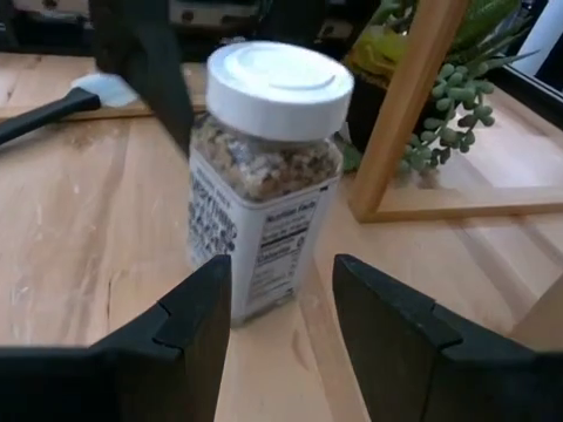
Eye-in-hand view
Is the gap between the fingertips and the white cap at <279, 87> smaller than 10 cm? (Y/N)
Y
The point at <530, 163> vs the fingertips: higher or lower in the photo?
higher
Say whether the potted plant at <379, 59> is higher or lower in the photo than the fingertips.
higher
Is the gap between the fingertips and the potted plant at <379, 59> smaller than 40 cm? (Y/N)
Y
